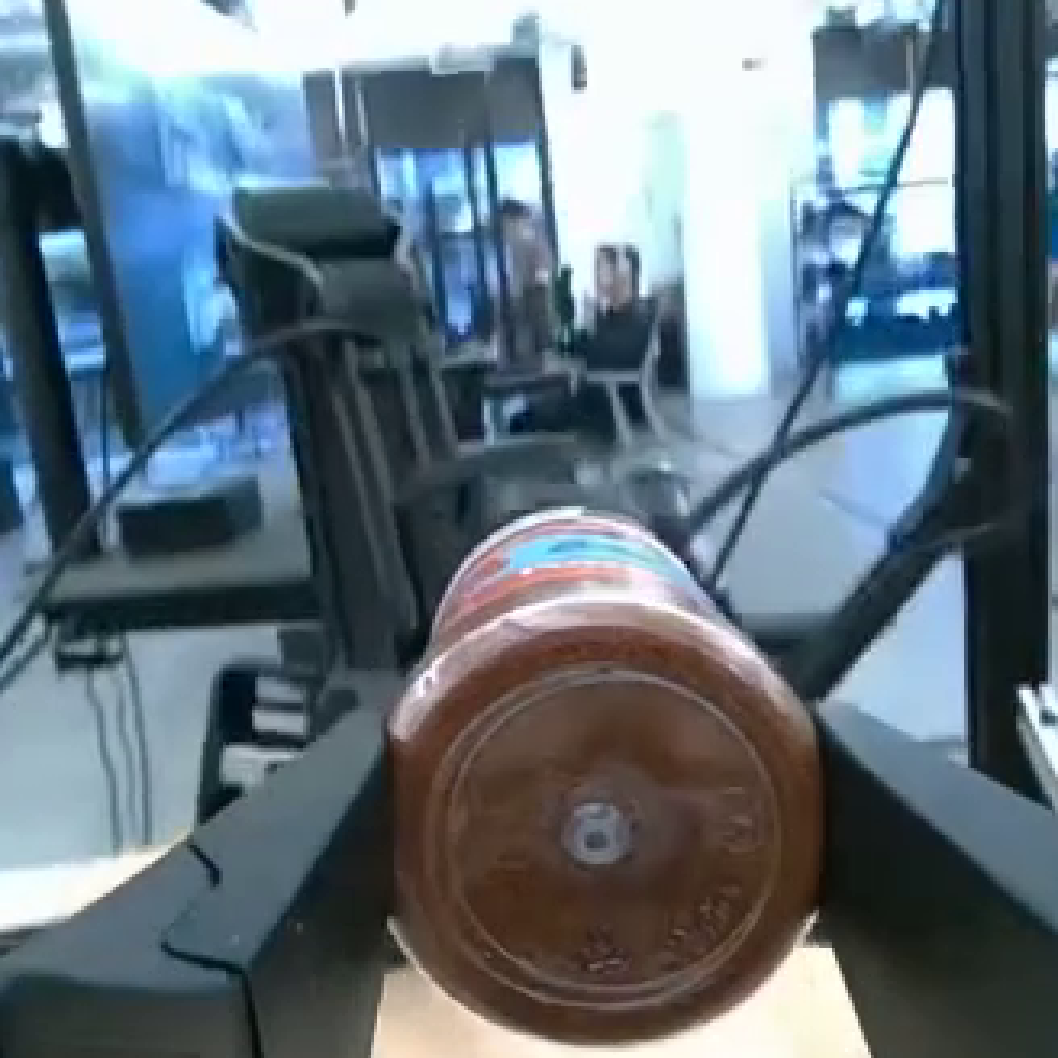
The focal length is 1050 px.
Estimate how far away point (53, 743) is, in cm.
312.5
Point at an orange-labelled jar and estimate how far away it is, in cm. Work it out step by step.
Pixel: (601, 727)
Endpoints: (391, 777), (820, 777)
Apparent span = 820 − 391 = 429 px
Physical span ≈ 3.7 cm
Depth = focal length × physical span ÷ apparent span = 1050 × 3.7 ÷ 429 = 9.1 cm
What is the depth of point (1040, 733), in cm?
56.8
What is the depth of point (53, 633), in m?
1.012
